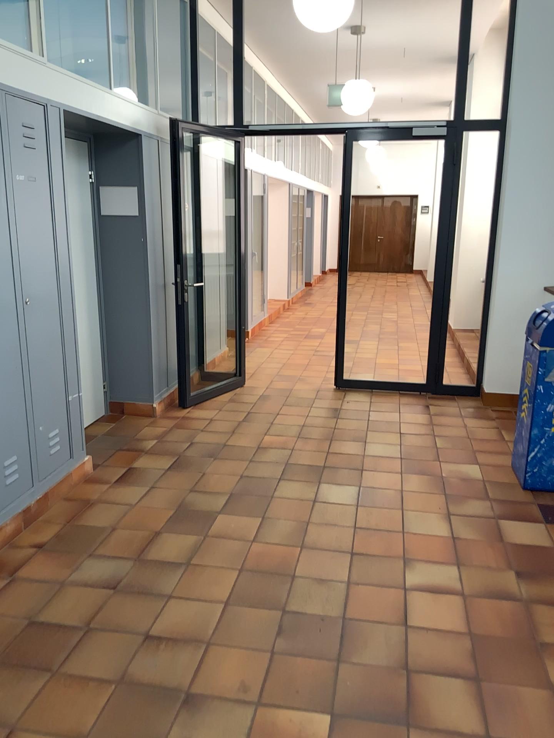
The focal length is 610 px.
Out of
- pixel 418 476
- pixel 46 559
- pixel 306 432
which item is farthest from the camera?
pixel 306 432

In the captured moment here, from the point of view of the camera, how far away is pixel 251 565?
288 cm

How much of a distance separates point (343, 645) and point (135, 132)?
378cm

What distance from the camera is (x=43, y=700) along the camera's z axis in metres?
2.06

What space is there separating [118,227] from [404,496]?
2.88 meters

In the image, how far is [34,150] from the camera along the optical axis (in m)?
3.10

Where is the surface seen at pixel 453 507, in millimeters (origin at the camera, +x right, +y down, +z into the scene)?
(998, 826, 3461)

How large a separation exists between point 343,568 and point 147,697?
1.09 metres

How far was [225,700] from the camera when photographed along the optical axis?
6.84 feet

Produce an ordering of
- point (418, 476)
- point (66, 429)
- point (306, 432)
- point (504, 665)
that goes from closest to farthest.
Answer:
point (504, 665) → point (66, 429) → point (418, 476) → point (306, 432)

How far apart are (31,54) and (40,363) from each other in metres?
1.55

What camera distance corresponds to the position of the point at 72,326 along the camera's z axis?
360 centimetres

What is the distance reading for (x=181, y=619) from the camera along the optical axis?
2.49 m

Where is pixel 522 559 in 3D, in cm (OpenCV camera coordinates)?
(118, 95, 294)

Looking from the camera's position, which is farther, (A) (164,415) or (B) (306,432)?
(A) (164,415)

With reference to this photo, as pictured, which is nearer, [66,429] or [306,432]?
[66,429]

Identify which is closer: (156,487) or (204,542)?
(204,542)

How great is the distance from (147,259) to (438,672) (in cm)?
360

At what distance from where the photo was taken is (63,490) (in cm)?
358

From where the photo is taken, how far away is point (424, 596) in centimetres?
264

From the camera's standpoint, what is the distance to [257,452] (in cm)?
426

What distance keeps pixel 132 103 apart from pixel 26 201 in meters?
1.58

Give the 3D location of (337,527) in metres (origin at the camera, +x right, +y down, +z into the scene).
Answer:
(0.33, 0.88, 3.24)
